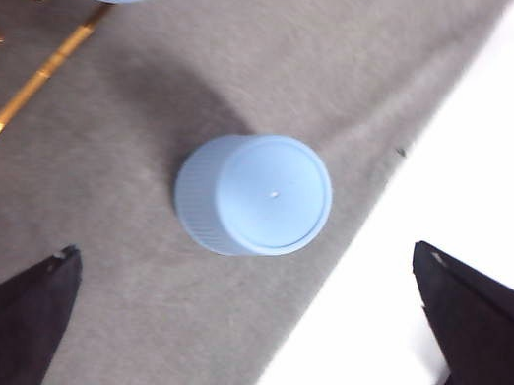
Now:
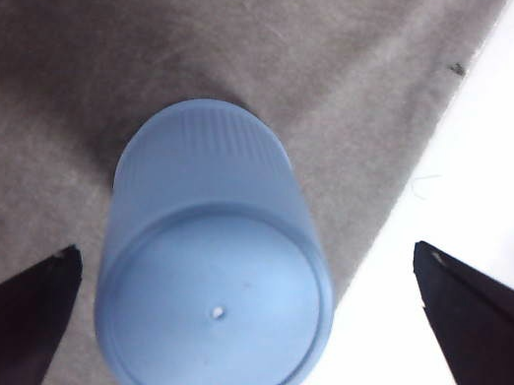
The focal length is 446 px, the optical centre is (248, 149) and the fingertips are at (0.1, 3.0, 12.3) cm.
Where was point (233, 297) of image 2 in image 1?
[283, 187]
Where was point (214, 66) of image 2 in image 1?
[251, 120]
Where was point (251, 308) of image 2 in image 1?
[291, 194]
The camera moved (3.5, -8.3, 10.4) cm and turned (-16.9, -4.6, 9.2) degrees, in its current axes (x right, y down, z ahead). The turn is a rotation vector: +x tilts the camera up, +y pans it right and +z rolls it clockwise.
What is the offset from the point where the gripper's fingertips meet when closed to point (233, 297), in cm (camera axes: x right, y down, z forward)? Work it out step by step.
Match in image 1: (283, 187)
Lens distortion: small
With the camera's turn undone = (283, 187) rotated by (16.9, 4.6, -9.2) degrees = (316, 45)
Parallax in y = 45 - 297 = -252 px
Pixels from centre = 45 - 149 = -104 px
Depth = (focal length · move down - pixels from centre · move ahead) / parallax = (446 · (-8.3) - (-104) · 10.4) / (-252) = (-3701.8 - (-1081.6)) / (-252) = -2620.2 / (-252) = 10.4 cm
Right of the camera = (x - centre x) · depth / focal length = (233 - 248) · 10.4 / 446 = -0.3 cm
Down from the camera = (y - centre y) · depth / focal length = (297 - 149) · 10.4 / 446 = 3.5 cm
From the fingertips = (right, down, depth) - fingertips = (-0.3, 3.5, 10.4) - (0.1, 3.0, 12.3) = (-0.4, 0.5, -1.9) cm
Between the fingers? yes
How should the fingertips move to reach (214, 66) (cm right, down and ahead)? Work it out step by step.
Match in image 1: (251, 120)
Lens distortion: small
With the camera's turn undone = (251, 120) rotated by (16.9, 4.6, -9.2) degrees = (272, -22)
Parallax in y = -22 - 66 = -88 px
Pixels from centre = -22 - 149 = -171 px
Depth = (focal length · move down - pixels from centre · move ahead) / parallax = (446 · (-8.3) - (-171) · 10.4) / (-88) = (-3701.8 - (-1778.4)) / (-88) = -1923.4 / (-88) = 21.9 cm
Right of the camera = (x - centre x) · depth / focal length = (214 - 248) · 21.9 / 446 = -1.7 cm
Down from the camera = (y - centre y) · depth / focal length = (66 - 149) · 21.9 / 446 = -4.1 cm
From the fingertips = (right, down, depth) - fingertips = (-1.7, -4.1, 21.9) - (0.1, 3.0, 12.3) = (-1.8, -7.1, 9.6) cm
Between the fingers? no
